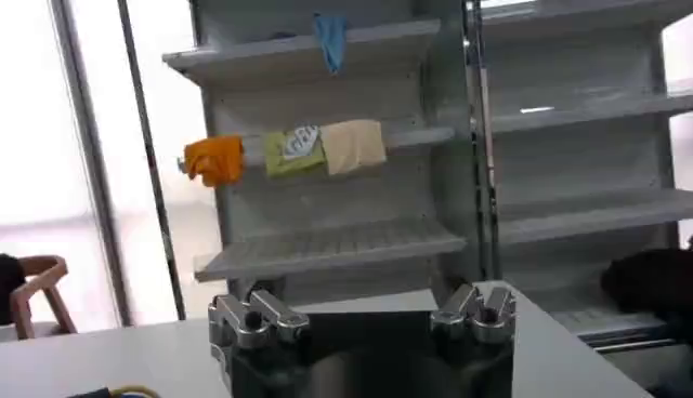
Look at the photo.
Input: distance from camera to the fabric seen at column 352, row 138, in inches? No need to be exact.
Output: 45 inches
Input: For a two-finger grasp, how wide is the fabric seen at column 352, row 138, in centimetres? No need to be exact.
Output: 18 centimetres
